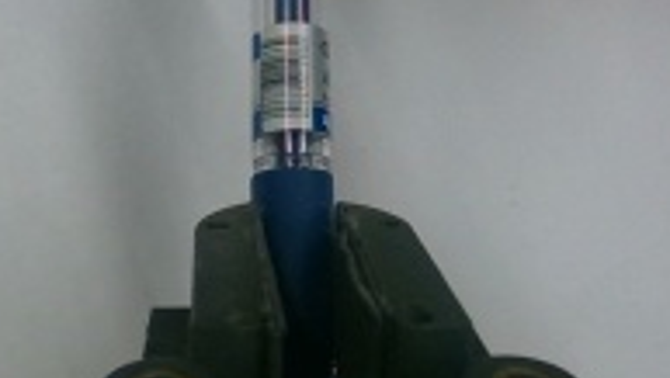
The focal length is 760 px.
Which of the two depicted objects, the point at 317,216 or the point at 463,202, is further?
the point at 463,202

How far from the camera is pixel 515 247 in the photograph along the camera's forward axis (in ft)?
0.55

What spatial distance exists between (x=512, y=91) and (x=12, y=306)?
118 mm

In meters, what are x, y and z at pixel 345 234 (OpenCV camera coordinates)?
(0.001, 0.005, 0.091)

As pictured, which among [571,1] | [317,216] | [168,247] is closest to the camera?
[317,216]

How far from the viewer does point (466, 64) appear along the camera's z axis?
17.8cm

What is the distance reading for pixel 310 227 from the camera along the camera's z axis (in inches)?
3.59

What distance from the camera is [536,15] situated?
0.619 feet

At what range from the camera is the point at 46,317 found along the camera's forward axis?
13.3cm

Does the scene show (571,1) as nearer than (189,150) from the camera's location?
No

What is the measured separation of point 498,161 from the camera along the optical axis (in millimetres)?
173

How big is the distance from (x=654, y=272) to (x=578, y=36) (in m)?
0.06

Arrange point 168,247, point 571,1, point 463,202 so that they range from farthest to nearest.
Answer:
point 571,1
point 463,202
point 168,247

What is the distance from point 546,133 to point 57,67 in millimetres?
108

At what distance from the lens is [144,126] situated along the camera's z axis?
0.492 ft

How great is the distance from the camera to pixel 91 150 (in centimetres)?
14.5

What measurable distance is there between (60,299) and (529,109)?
0.11 meters

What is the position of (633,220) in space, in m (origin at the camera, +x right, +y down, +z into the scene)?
(0.066, 0.007, 0.179)

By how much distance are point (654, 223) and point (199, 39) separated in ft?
0.36

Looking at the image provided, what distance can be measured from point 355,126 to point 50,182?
6.5 cm

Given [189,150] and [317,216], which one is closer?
[317,216]

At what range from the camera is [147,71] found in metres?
0.15

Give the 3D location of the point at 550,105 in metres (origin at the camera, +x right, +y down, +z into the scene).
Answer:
(0.048, -0.019, 0.182)
